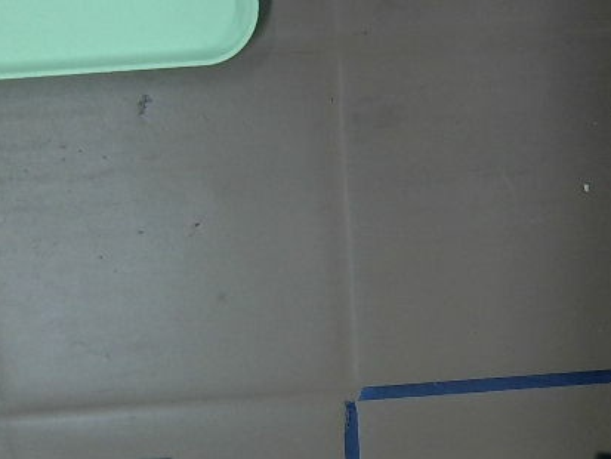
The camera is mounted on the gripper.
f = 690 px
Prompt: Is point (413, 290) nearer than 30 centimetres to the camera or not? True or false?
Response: False.

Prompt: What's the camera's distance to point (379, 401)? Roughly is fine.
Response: 47 centimetres.

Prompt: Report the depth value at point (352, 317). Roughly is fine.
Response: 46 centimetres.

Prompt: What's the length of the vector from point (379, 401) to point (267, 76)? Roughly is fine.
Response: 23 centimetres.

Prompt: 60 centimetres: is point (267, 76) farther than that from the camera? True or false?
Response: False.

